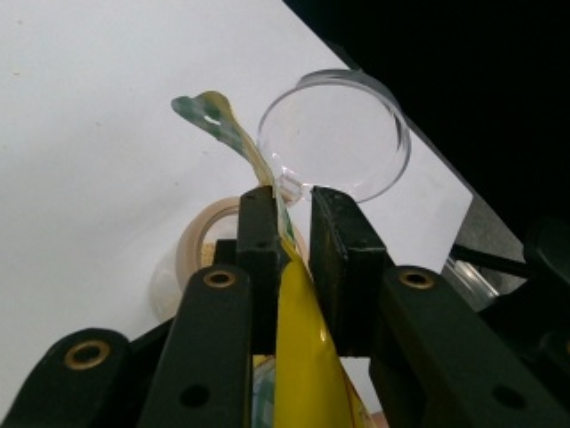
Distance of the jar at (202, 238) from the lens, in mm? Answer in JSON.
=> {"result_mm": 211}
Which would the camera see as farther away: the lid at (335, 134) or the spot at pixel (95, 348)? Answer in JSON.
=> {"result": "lid at (335, 134)"}
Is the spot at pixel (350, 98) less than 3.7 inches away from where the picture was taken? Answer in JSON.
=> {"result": false}
